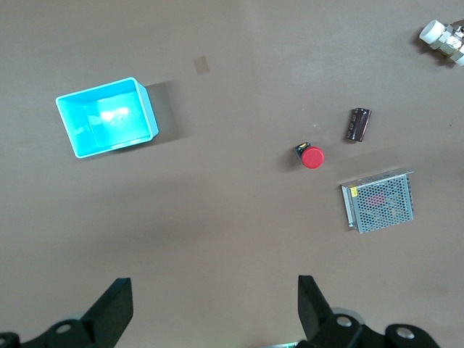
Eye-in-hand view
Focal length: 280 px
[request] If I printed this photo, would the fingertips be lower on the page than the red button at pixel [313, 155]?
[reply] yes
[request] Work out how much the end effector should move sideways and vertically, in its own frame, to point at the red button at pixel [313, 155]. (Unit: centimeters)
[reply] 14.8 centimeters to the right, 7.1 centimeters up
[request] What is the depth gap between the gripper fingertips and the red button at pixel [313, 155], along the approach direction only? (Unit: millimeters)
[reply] 332 millimeters
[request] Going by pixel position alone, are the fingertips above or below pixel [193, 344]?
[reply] above
